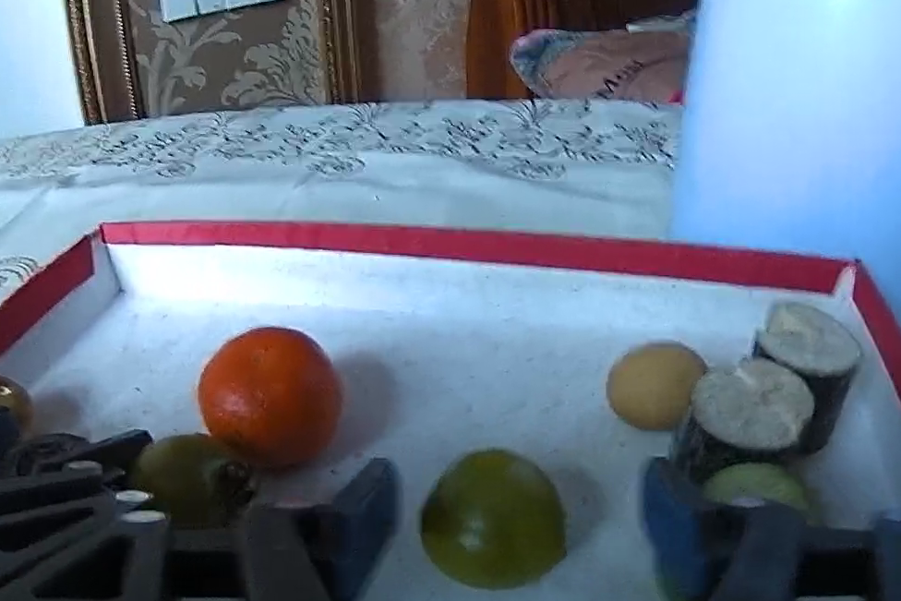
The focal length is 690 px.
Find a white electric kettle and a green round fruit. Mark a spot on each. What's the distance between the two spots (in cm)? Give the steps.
White electric kettle: pixel (850, 119), depth ≈ 23.0 cm
Green round fruit: pixel (496, 514), depth ≈ 14.8 cm
Gap in the image plane ≈ 17.4 cm
Depth gap = 23.0 − 14.8 = 8.2 cm
Distance = √(gap in the image plane² + depth gap²) = √(17.4² + 8.2²) = 19.2 cm
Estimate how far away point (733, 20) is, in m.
0.249
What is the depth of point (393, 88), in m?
1.117
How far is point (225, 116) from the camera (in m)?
0.515
